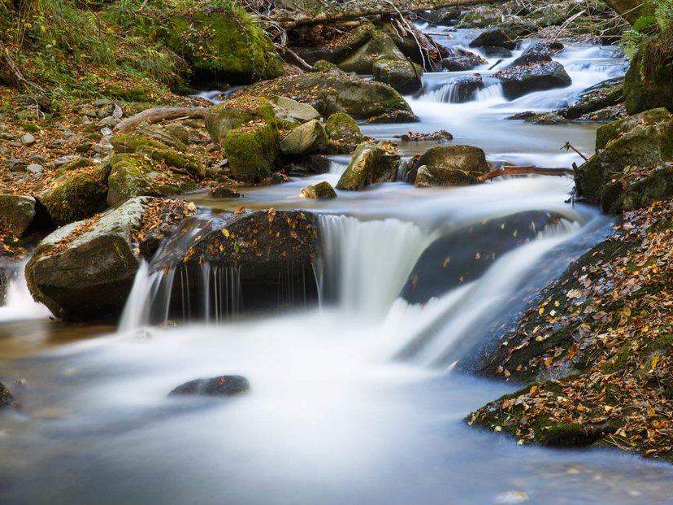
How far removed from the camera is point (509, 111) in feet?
57.6

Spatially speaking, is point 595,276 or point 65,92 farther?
point 65,92

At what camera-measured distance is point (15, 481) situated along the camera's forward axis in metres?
4.16

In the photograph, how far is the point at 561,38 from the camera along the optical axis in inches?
768

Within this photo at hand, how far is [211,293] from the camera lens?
7.18 meters

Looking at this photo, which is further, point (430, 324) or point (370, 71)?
point (370, 71)

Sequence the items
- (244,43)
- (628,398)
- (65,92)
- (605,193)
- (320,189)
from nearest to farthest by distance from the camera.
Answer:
1. (628,398)
2. (605,193)
3. (320,189)
4. (65,92)
5. (244,43)

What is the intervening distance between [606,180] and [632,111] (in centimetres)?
717

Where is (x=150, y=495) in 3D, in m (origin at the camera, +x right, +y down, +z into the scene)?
(-1.14, 1.50, 3.99)

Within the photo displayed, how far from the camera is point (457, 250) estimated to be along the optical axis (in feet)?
23.4

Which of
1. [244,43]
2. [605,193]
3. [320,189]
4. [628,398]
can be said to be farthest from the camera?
[244,43]

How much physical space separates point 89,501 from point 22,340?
136 inches

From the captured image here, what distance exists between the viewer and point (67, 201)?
28.3 feet

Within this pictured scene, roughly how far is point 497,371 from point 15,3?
1361cm

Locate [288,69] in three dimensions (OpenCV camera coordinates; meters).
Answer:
(-1.48, -5.70, 20.20)

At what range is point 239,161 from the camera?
10191mm

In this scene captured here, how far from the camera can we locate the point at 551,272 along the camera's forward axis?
6189mm

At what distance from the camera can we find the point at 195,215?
791 centimetres

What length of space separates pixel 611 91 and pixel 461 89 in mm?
4158

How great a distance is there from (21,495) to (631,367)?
13.0 feet

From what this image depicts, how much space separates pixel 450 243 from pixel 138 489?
14.3 ft

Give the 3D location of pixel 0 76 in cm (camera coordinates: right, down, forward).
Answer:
(-680, -355, 1309)

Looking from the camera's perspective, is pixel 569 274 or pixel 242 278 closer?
pixel 569 274
